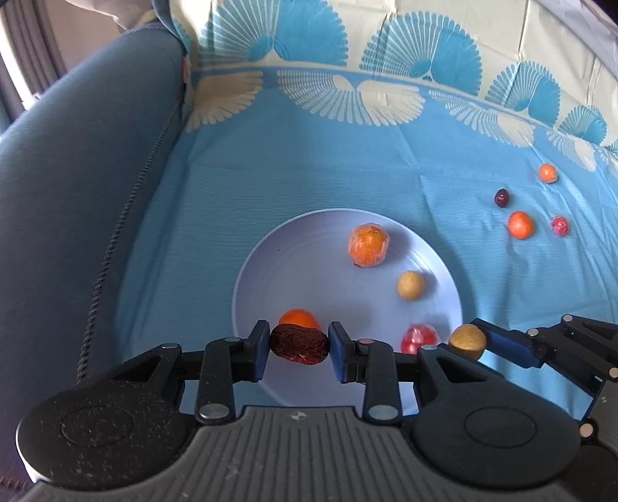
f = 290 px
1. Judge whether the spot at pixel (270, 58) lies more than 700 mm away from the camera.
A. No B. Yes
A. No
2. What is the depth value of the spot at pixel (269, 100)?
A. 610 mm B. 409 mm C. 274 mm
B. 409 mm
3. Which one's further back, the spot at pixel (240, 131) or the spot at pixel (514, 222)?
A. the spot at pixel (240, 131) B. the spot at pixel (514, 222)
A. the spot at pixel (240, 131)
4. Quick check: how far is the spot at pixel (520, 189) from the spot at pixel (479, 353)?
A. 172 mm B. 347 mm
B. 347 mm
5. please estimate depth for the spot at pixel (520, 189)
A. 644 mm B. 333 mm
B. 333 mm
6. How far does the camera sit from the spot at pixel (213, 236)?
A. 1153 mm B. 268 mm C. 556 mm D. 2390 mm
B. 268 mm
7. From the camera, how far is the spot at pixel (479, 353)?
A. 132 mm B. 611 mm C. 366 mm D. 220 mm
A. 132 mm
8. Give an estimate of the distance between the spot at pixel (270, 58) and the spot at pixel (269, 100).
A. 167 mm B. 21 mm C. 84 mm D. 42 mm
C. 84 mm
